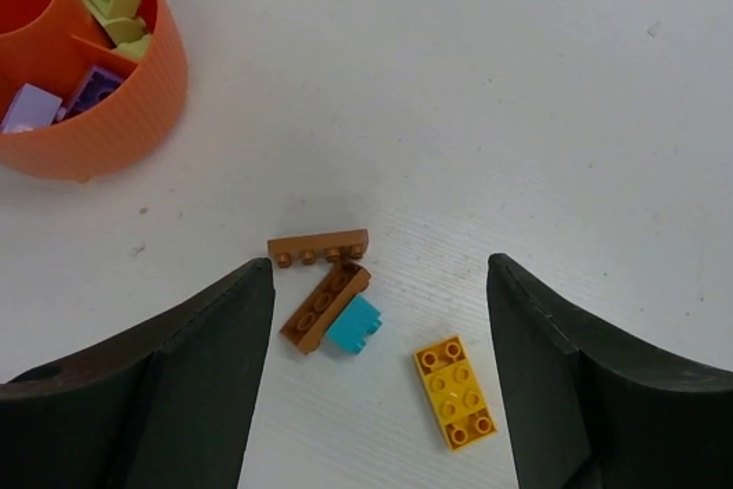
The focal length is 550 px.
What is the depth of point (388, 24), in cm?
43.3
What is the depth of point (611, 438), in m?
0.062
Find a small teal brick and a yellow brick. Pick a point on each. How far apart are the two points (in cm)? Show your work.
Small teal brick: at (352, 327), depth ≈ 33.0 cm
Yellow brick: at (455, 392), depth ≈ 33.4 cm
Gap in the image plane ≈ 7.5 cm
Depth gap = 33.4 − 33.0 = 0.4 cm
Total distance = √(gap in the image plane² + depth gap²) = √(7.5² + 0.4²) = 7.5 cm
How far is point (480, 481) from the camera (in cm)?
33.9
